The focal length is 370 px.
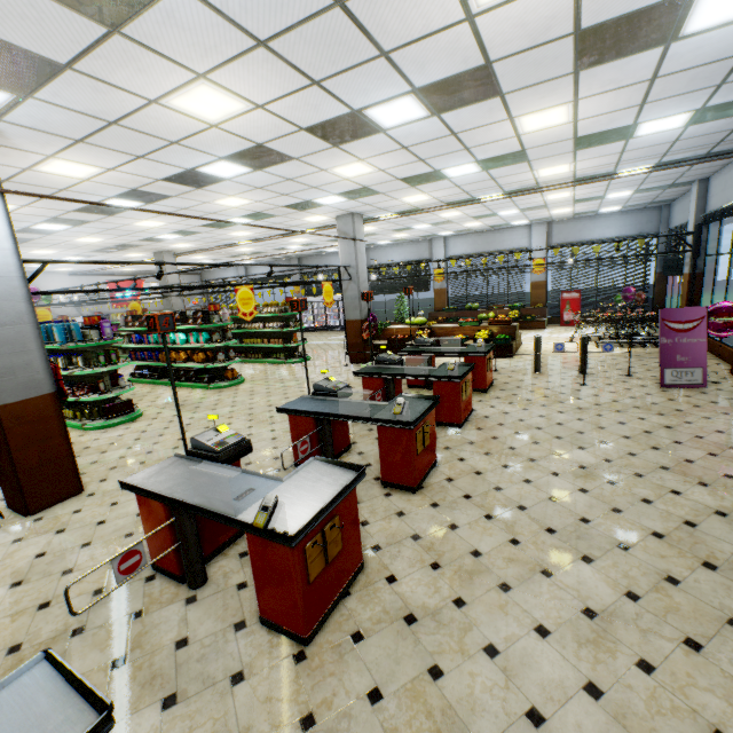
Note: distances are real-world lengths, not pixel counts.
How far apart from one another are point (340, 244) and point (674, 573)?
11.4 m

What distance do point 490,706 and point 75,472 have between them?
590cm

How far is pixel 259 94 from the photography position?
4.43 metres

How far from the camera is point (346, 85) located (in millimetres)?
4391

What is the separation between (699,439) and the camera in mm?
5504

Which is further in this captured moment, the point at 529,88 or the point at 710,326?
the point at 710,326

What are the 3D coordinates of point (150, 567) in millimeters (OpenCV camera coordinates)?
(-2224, 2071, 3775)

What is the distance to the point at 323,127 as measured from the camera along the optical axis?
548 cm

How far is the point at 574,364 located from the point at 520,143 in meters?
6.24

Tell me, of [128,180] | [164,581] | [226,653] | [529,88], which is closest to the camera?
[226,653]

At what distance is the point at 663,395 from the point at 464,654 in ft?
24.0

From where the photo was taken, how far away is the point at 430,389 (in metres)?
9.14

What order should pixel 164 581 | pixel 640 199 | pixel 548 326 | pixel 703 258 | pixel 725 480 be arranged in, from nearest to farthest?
pixel 164 581 → pixel 725 480 → pixel 703 258 → pixel 640 199 → pixel 548 326

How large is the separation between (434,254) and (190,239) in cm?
1243

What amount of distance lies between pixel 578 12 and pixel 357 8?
2117 millimetres

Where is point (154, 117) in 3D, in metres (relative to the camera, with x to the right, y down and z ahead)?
(-2.76, -3.24, 4.77)

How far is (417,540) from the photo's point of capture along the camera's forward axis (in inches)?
152

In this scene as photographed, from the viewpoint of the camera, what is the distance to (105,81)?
3936mm

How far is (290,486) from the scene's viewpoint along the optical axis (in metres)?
3.25

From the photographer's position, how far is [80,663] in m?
2.81

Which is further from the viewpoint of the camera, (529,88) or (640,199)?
(640,199)

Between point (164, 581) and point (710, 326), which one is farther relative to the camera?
point (710, 326)

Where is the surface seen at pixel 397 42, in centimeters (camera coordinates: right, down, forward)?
(32, -327, 370)
